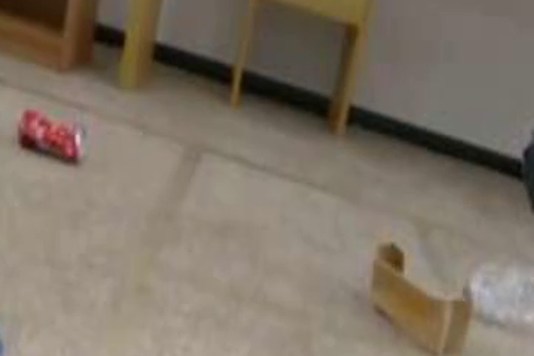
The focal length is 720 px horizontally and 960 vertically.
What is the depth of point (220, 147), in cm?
173.9
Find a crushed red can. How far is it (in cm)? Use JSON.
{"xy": [46, 135], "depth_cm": 138.8}
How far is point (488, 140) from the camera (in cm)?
231.5
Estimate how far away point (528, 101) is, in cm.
227.8
